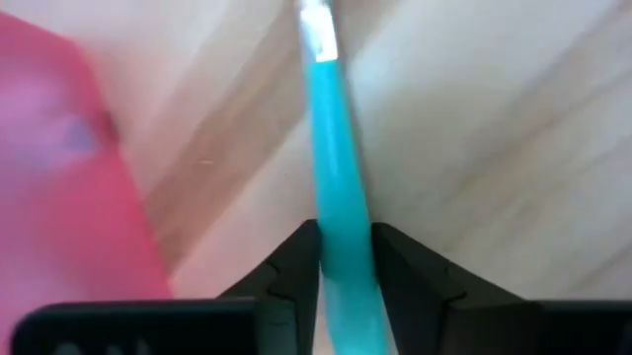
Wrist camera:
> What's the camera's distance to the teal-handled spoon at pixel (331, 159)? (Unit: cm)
Roughly 9.6cm.
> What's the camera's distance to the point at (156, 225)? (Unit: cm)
Roughly 12.2cm.
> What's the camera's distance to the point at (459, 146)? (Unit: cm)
Roughly 9.5cm.
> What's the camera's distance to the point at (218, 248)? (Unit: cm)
Roughly 11.8cm.
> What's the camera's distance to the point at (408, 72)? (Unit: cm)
Roughly 9.4cm.
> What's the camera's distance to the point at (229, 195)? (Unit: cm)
Roughly 11.3cm.
